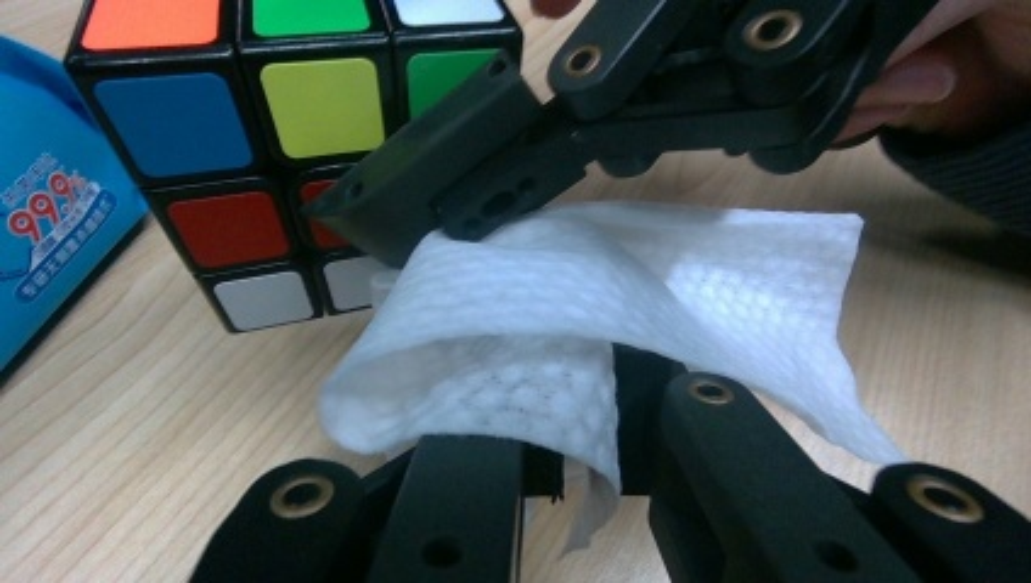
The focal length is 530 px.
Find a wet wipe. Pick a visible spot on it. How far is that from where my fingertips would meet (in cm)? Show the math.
Where the fingertips would meet: pixel (560, 327), depth: about 11.4 cm
Wet wipe: pixel (633, 317), depth: about 7.9 cm
Ahead = object depth - fingertip depth = 7.9 - 11.4 = -3.5 cm
Right of the fingertips: about 0.8 cm
Down from the fingertips: about -0.4 cm
Total distance = sqrt(ahead^2 + right^2 + down^2) = sqrt((-3.5)^2 + 0.8^2 + (-0.4)^2) = 3.6 cm
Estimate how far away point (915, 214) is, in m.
0.195
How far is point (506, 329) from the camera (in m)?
0.069
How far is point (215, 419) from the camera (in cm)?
14.0
